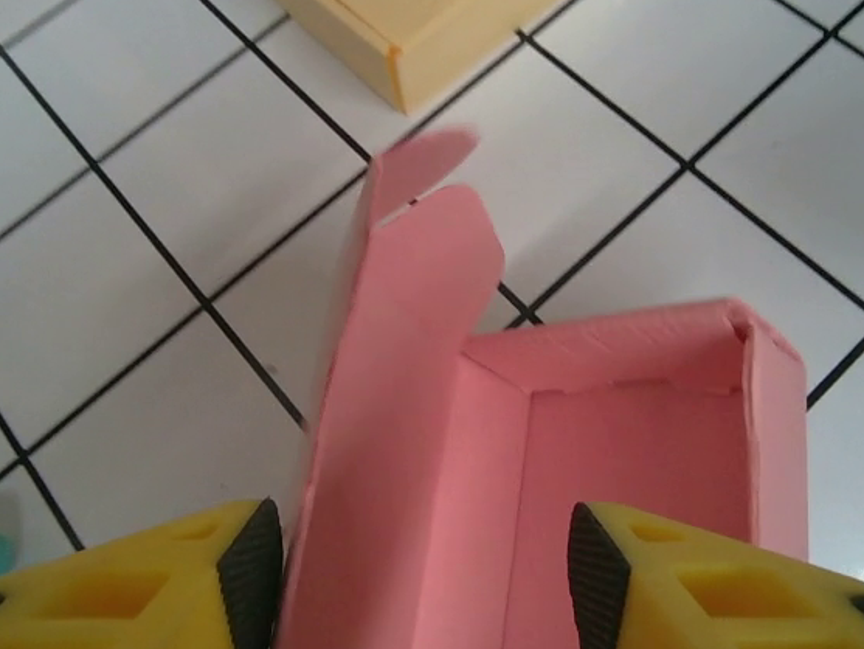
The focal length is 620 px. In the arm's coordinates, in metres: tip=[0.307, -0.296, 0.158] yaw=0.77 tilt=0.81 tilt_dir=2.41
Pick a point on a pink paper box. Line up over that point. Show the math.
Pink paper box: at (641, 419)
Where the gripper would land: (449, 529)
Gap right in the picture ≈ 0.064 m
Gap up in the picture ≈ 0.034 m
Picture right, in the arm's axes = (cos(yaw), sin(yaw)) = (cos(0.77), sin(0.77)) = (0.718, 0.696)
Picture up, in the arm's axes = (-sin(yaw), cos(yaw)) = (-0.696, 0.718)
Move = gap right * picture right + gap up * picture up = 0.064 * (0.718, 0.696) + 0.034 * (-0.696, 0.718) = (0.022, 0.069) m
Goal = tip + move = (0.307, -0.296) + (0.022, 0.069) = (0.329, -0.227) m
Distance to move = sqrt(0.022^2 + 0.069^2) = 0.072 m
Lined up before moving (within 0.02 m)? 0.072 >= 0.02, so no
